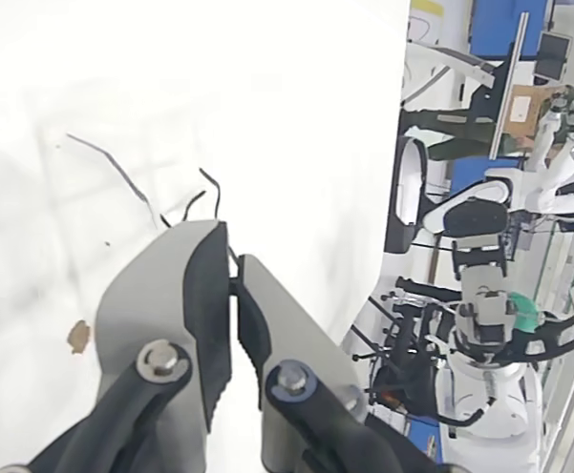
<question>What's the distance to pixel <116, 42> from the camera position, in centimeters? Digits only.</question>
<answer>16.6</answer>
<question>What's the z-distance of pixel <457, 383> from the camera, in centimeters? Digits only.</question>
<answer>50.4</answer>
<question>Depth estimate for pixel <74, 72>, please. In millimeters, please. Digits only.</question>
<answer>151</answer>
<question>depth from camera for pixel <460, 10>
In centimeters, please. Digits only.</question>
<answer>472.5</answer>
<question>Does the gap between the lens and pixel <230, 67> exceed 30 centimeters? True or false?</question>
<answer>false</answer>
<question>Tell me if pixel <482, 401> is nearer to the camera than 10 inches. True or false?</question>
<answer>false</answer>
